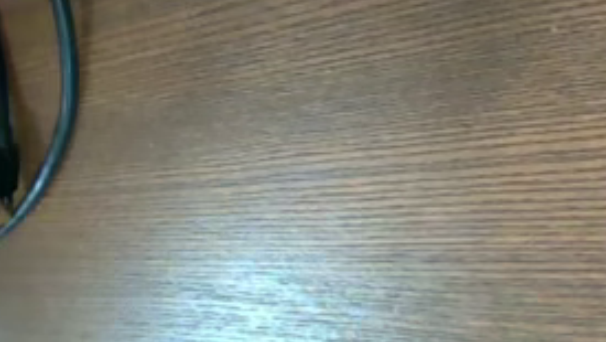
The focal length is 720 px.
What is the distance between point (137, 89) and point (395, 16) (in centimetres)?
10.0

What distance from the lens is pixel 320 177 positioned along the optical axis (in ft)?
0.688

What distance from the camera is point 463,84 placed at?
175 millimetres

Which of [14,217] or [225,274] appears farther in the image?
[14,217]

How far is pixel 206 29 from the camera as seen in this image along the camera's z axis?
0.216 meters

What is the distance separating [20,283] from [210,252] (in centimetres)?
11.9

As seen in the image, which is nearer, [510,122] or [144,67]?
[510,122]

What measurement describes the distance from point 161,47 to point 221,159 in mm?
40

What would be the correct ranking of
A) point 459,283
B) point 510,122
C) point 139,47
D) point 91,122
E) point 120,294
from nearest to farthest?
point 510,122, point 459,283, point 139,47, point 91,122, point 120,294

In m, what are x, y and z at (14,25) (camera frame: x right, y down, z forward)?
(-0.104, -0.053, 0.266)

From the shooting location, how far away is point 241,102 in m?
0.217

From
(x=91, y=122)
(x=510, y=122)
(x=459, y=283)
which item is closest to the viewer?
(x=510, y=122)

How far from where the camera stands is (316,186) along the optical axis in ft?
0.695

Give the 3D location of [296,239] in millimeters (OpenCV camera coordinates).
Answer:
(-2, 21, 223)

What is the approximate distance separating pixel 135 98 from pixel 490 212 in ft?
0.411

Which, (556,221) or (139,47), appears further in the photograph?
(139,47)

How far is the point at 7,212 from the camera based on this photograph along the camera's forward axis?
0.982ft

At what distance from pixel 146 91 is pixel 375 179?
0.087m

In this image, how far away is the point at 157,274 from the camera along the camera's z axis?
266mm

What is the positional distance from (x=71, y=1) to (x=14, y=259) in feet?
0.418

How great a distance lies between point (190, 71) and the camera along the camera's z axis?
0.225 m

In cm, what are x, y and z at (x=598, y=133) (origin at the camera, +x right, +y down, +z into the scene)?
(6.8, -0.9, 16.0)

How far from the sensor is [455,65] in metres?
0.175
